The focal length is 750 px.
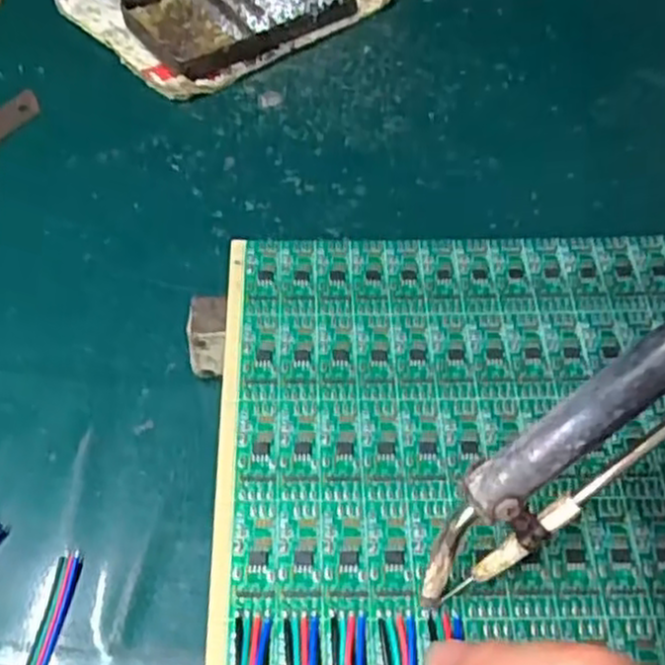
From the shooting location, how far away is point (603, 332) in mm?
243

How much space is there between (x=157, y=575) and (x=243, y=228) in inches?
6.06

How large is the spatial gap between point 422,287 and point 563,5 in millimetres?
272

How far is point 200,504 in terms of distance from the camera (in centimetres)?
24.9

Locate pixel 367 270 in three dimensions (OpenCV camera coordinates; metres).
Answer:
(0.011, -0.021, 0.256)

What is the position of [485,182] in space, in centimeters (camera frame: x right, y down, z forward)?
(6.9, -6.8, 35.0)

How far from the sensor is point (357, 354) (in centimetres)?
23.6

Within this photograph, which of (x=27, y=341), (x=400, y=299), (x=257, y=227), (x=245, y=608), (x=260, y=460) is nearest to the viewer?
(x=245, y=608)

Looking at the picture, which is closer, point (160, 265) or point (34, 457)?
point (34, 457)

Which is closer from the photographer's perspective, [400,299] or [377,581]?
[377,581]

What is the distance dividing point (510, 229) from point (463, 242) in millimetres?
74

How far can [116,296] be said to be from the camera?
0.303 m

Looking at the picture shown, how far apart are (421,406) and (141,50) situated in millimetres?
271

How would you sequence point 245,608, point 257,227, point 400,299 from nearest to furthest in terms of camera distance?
point 245,608 < point 400,299 < point 257,227

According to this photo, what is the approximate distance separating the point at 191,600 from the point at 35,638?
0.047 m

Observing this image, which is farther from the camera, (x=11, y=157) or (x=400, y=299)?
(x=11, y=157)

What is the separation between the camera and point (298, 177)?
13.83 inches

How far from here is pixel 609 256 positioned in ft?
0.860

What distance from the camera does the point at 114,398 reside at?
0.896 feet

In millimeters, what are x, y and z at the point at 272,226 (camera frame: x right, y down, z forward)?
(-26, -45, 328)

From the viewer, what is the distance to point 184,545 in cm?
23.9

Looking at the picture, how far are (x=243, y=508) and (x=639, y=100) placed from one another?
309mm

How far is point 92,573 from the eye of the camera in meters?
0.231
